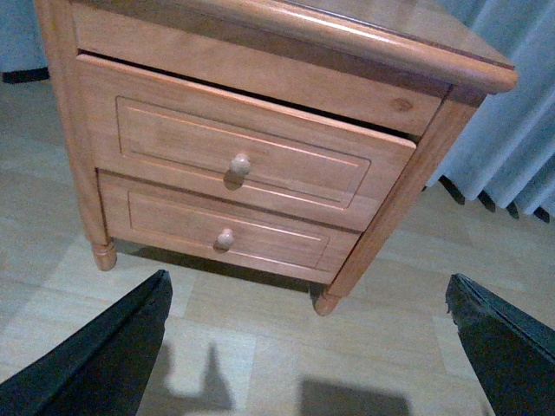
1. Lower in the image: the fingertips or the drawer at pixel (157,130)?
the fingertips
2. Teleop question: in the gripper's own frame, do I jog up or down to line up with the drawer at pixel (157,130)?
down
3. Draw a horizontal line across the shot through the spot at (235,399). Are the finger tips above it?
yes
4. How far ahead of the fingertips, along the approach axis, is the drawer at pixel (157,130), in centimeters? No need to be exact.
about 30 cm
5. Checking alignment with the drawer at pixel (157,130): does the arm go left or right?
left
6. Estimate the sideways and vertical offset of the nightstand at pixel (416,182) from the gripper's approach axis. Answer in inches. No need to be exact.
6 in right / 4 in down
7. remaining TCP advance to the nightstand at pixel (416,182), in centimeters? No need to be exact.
about 29 cm
